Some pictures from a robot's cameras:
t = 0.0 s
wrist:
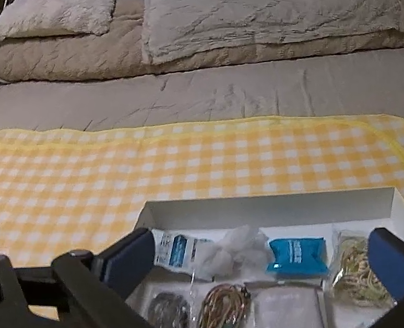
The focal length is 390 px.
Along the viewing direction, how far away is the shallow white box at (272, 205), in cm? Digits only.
46.4

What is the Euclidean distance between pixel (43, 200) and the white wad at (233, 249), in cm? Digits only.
35.7

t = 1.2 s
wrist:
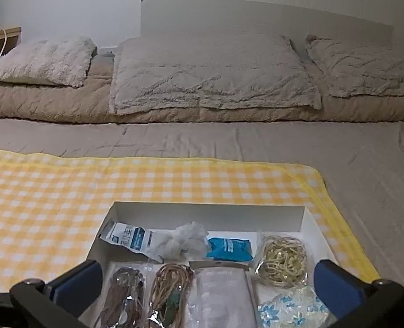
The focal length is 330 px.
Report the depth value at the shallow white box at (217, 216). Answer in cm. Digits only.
52.1

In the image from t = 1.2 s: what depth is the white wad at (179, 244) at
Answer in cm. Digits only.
45.5

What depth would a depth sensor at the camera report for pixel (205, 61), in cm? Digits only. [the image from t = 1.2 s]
110.2

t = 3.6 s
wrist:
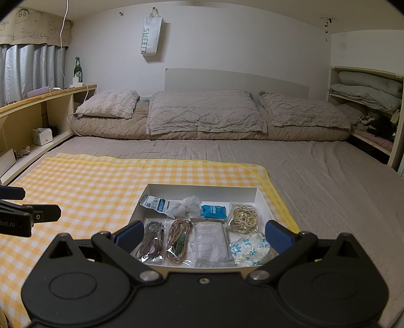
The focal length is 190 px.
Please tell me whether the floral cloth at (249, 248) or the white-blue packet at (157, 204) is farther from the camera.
white-blue packet

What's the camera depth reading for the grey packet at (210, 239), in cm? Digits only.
37.0

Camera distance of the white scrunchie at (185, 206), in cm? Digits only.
46.2

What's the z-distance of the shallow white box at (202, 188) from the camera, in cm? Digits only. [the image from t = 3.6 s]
52.1

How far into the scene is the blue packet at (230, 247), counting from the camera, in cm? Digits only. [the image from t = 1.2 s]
45.6

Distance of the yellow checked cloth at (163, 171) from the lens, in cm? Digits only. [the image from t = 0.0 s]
62.1

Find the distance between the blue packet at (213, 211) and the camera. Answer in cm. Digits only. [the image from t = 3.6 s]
46.1

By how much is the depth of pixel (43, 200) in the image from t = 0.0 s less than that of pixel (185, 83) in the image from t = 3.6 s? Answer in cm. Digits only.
63.4

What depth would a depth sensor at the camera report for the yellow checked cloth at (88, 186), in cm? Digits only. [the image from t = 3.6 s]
55.6

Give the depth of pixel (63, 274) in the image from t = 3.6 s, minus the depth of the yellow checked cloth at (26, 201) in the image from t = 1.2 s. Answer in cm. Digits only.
-55.0

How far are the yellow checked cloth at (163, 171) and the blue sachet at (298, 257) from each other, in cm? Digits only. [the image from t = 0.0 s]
28.7

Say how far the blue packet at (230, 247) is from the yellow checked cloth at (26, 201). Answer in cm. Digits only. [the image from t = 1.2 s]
41.9

